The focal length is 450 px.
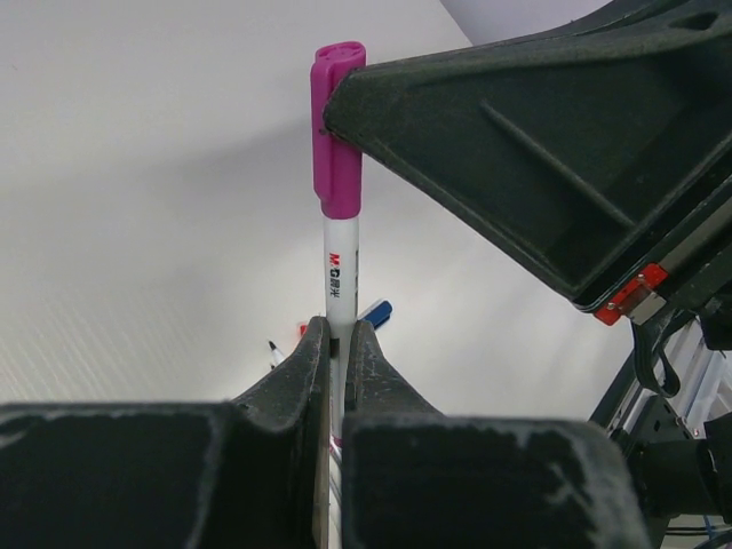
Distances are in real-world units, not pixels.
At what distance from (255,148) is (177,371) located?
0.639 ft

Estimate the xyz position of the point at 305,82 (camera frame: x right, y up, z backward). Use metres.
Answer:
(-0.057, 0.190, -0.435)

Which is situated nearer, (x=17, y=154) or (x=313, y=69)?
(x=313, y=69)

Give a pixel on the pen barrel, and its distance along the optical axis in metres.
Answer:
(340, 269), 0.132 metres

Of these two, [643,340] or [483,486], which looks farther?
[643,340]

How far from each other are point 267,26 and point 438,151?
415 millimetres

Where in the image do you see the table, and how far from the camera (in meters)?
[138,206], 0.307 meters

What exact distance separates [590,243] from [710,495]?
39.0 cm

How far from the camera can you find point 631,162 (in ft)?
0.361

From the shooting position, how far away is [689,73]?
0.101 metres

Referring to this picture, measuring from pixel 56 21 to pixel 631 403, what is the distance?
24.98 inches

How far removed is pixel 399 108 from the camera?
103mm

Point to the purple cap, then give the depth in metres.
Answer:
(339, 181), 0.117 metres

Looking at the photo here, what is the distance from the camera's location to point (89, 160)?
0.304 m

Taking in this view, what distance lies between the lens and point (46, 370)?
0.804 feet

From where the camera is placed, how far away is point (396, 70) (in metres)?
0.099

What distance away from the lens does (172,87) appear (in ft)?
1.179

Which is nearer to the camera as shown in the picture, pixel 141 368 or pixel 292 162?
pixel 141 368

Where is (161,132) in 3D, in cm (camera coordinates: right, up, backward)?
(-15.4, 11.1, -33.9)

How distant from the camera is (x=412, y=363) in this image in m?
0.363
